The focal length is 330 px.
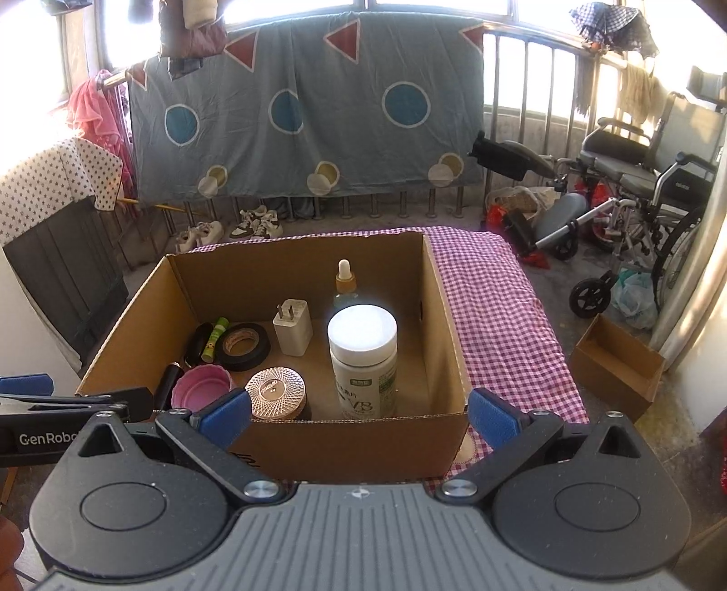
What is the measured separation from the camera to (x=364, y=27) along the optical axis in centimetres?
101.1

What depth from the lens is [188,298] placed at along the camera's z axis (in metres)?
0.38

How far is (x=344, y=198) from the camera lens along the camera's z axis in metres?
1.56

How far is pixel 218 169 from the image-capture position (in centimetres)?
140.2

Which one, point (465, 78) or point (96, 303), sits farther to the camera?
point (465, 78)

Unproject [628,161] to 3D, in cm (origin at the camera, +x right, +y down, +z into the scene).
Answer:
(109.3, -61.1, 96.8)

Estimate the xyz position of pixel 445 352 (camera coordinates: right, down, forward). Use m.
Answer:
(0.062, 0.030, 0.243)

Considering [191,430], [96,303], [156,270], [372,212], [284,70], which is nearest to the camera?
[191,430]

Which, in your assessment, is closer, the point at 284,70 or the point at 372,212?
the point at 284,70

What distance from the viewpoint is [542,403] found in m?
0.29

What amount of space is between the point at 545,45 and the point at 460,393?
162.8 centimetres

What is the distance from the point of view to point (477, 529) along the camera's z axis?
45 mm

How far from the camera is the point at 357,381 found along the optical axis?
9.78 inches

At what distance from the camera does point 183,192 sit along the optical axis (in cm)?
146.1

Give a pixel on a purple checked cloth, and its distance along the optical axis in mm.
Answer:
[495,318], 384 mm

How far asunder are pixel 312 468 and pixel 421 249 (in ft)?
0.75

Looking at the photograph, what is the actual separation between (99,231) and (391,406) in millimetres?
1290

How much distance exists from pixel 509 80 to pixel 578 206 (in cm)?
78.6
